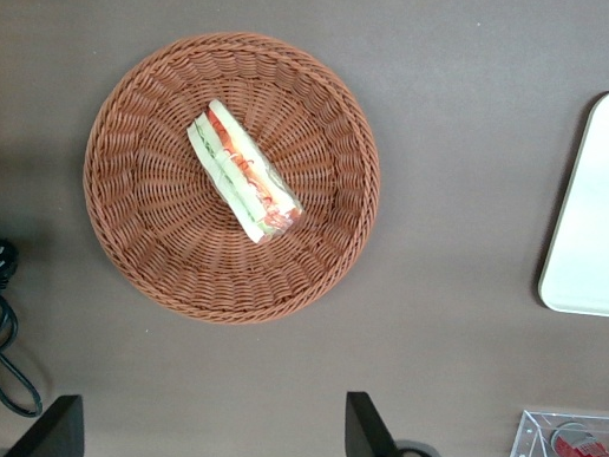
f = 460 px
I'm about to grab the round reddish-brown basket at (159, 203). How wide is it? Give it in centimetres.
29.4 cm
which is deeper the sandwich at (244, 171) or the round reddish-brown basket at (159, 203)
the round reddish-brown basket
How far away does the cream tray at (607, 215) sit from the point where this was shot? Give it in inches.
21.3 in
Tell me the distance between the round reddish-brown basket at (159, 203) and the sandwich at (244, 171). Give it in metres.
0.134 m
